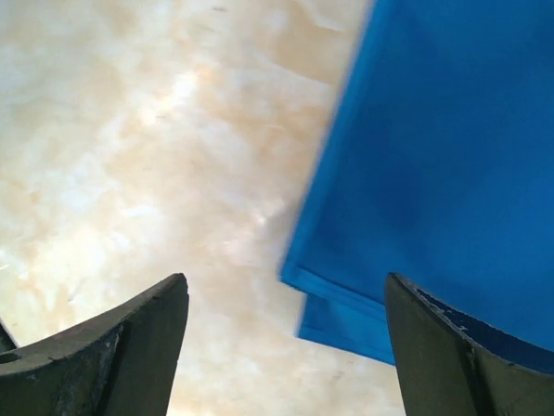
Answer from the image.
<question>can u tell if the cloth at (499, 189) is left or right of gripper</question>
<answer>Looks like right.</answer>
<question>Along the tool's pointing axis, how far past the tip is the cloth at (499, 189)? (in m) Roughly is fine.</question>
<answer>Roughly 0.05 meters ahead of the tips.</answer>
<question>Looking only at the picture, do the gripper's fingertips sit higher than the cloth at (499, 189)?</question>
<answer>No.</answer>
